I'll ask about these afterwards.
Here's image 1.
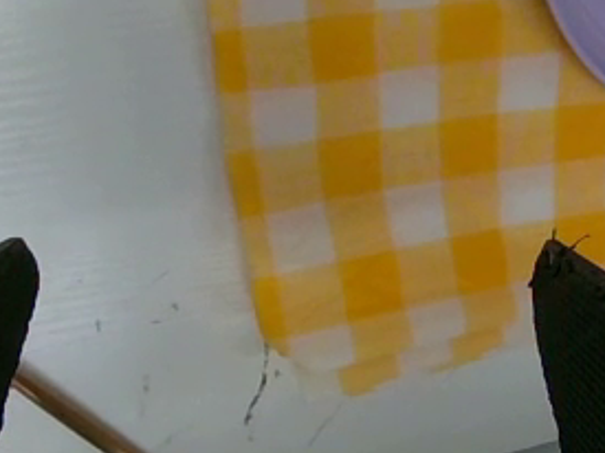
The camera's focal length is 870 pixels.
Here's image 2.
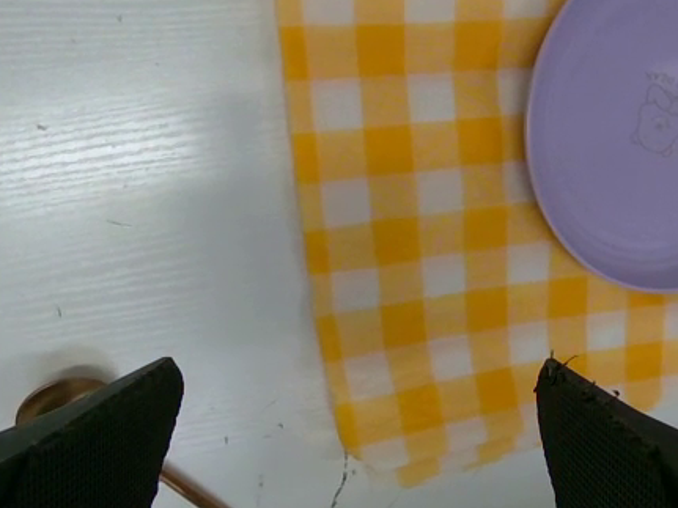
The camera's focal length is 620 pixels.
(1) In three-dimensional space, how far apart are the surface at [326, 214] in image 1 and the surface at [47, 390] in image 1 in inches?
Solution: 5.3 in
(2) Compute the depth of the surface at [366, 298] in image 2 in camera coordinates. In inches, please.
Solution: 13.5 in
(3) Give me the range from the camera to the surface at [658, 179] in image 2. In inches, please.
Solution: 14.3 in
